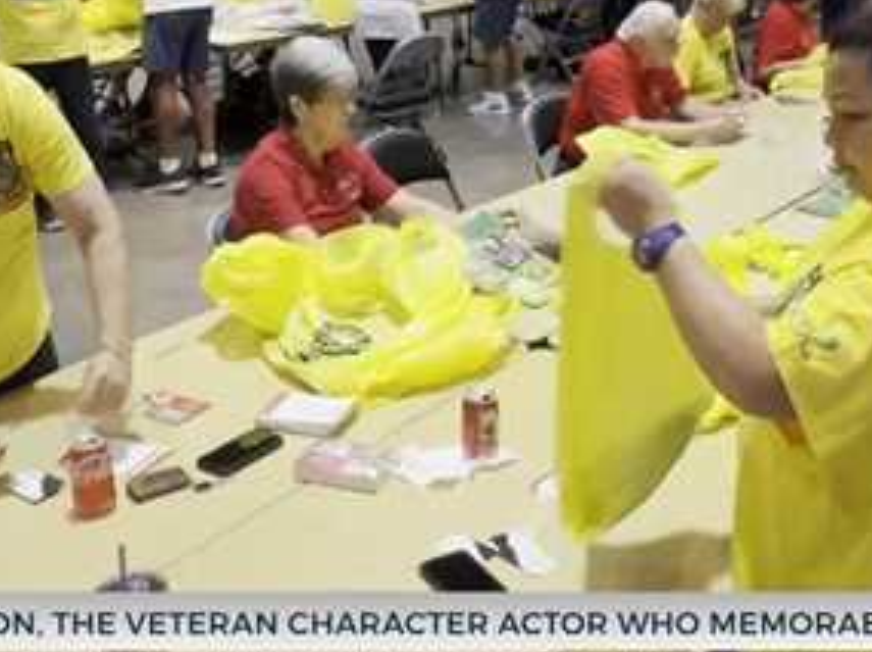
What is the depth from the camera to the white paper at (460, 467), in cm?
190.1
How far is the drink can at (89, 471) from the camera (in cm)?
174.2
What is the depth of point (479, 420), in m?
1.92
